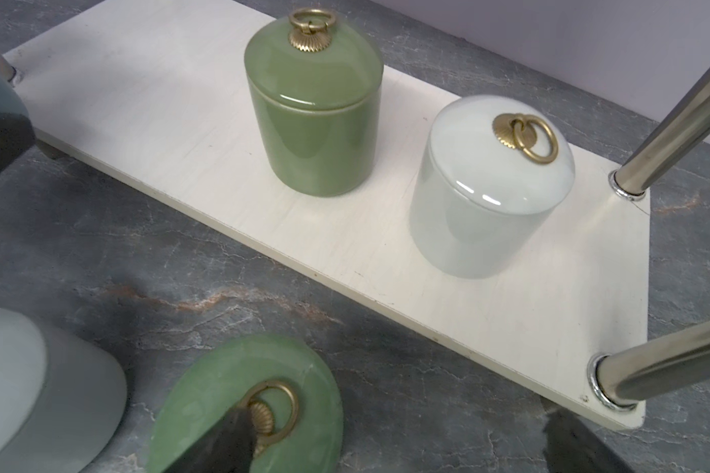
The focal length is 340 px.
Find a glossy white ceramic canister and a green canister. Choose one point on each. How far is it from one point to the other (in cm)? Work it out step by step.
Glossy white ceramic canister: at (492, 180), depth ~ 15.5 cm
Green canister: at (313, 62), depth ~ 17.4 cm
Gap in the image plane ~ 10.4 cm
Depth gap = 17.4 - 15.5 = 1.9 cm
Straight-line distance = sqrt(gap in the image plane**2 + depth gap**2) = sqrt(10.4**2 + 1.9**2) = 10.6 cm
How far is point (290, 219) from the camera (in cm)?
22.5
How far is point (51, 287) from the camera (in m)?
0.25
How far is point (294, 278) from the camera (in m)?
0.27
